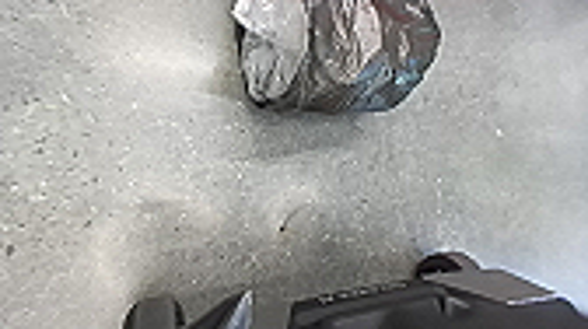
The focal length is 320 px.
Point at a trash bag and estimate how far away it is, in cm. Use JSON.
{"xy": [337, 54], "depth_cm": 45.6}
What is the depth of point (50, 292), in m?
0.47
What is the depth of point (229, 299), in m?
0.12
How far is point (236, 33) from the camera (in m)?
0.63
